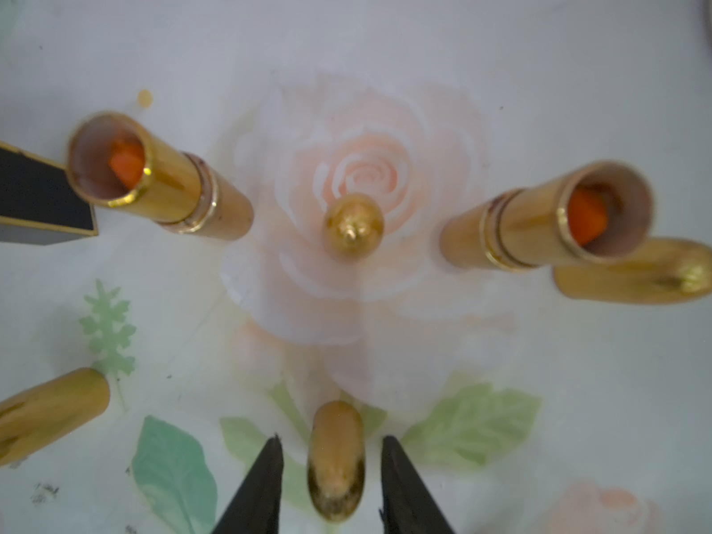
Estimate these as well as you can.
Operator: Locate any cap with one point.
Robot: (335, 460)
